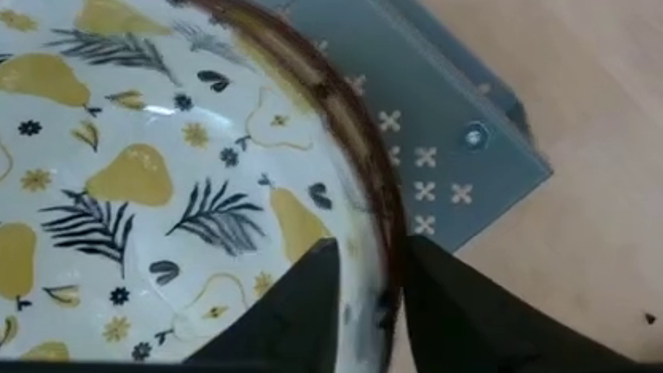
depth excess of the spot at (496, 32) over the spot at (123, 279): 5.0 inches.
further back: the spot at (360, 90) or the spot at (439, 27): The spot at (439, 27).
the spot at (123, 279) distance from the spot at (496, 32): 8.4 inches.
the spot at (51, 209) camera range: 5.2 inches.
